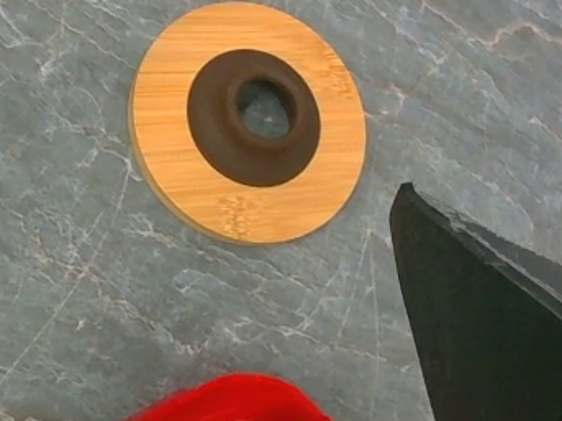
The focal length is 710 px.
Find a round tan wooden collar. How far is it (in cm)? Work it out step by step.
Pixel: (256, 189)
Edge pixels: (247, 4), (247, 243)
Size in pixels = 243 - 4 = 239 px
True size ≈ 11.9 cm
Depth = focal length * true size / size in pixels = 710 * 11.9 / 239 = 35.4 cm
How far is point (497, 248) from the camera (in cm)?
10.8
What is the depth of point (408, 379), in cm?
33.8
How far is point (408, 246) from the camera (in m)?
0.138
